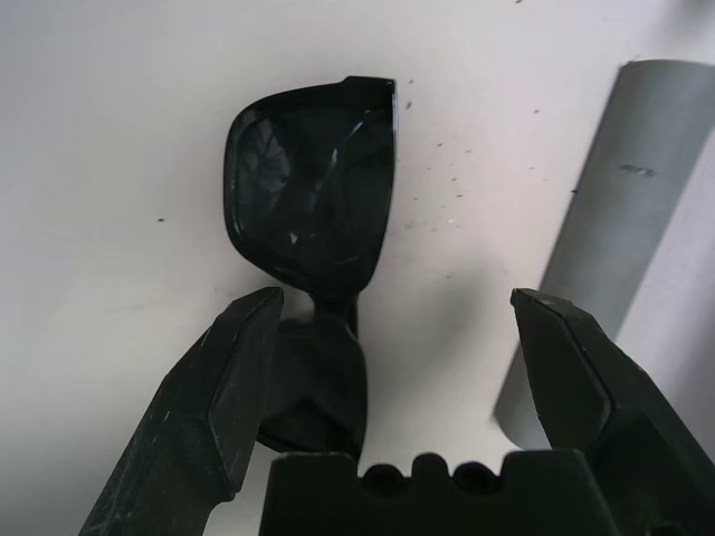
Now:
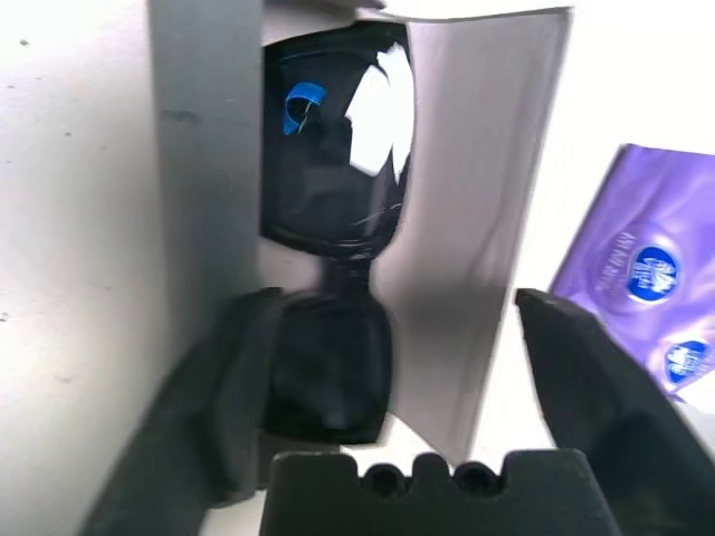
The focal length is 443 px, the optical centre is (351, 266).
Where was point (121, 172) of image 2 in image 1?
[550, 201]
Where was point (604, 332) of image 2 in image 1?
on the gripper
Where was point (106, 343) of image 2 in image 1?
[491, 312]
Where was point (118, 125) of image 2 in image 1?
[562, 172]
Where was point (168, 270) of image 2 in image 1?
[546, 273]
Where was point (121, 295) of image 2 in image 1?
[513, 282]
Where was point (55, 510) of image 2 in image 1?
[411, 418]
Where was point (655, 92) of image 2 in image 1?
out of view
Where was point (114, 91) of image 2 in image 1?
[570, 150]
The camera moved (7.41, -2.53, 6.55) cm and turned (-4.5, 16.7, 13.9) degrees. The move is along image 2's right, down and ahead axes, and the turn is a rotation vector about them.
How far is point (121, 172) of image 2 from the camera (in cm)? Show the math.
Match in image 1: (550, 201)
Lens distortion: small
Without the rotation = (550, 201) rotated by (4.5, -16.7, -13.9) degrees = (389, 143)
Shift in x = 389 − 121 = 268 px
Pixels from centre = 389 − 351 = 38 px
Depth = (focal length × move right − pixels from centre × move ahead) / shift = (443 × 7.41 − 38 × 6.55) / 268 = (3282.63 − 248.9) / 268 = 3033.73 / 268 = 11.3 cm
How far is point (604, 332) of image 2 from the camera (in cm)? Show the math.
Match in image 1: it moves with the camera, so can't triangulate
Depth by eye ≈ 9.5 cm
